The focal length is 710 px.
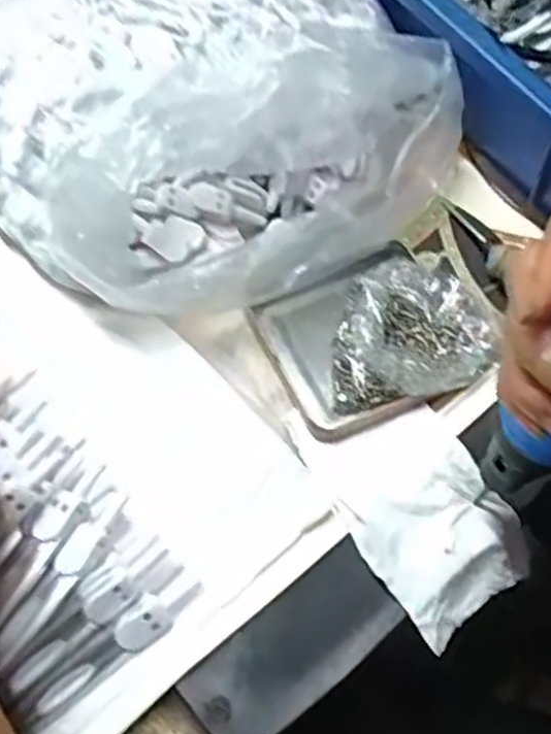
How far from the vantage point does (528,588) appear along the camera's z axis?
51.8 cm

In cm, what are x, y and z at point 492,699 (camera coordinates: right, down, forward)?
(14.7, 22.5, 44.0)

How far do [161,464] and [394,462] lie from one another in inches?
4.39

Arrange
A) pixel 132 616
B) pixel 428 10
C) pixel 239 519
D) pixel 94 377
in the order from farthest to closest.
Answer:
pixel 428 10 > pixel 94 377 > pixel 239 519 > pixel 132 616

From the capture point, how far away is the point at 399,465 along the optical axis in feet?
1.076

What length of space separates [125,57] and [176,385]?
182 millimetres

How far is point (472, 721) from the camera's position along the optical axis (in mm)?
426

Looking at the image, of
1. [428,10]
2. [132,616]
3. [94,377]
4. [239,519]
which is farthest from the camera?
[428,10]

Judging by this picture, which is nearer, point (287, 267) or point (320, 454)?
point (320, 454)

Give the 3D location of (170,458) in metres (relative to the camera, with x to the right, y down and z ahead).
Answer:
(-0.049, 0.046, 0.346)

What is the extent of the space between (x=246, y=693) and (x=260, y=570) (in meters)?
0.053

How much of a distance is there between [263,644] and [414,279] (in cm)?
20.0

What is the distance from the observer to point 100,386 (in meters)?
0.364

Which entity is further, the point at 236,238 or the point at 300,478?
the point at 236,238

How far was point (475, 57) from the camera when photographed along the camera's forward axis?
0.387 metres

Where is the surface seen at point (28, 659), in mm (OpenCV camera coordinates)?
(-101, 121, 289)

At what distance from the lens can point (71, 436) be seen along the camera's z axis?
1.166 ft

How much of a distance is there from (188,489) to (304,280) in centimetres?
12.2

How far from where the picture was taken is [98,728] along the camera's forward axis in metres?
0.287

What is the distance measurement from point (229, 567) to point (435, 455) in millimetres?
109

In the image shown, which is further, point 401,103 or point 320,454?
point 401,103

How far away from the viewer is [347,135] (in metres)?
0.395

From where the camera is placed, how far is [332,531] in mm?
315
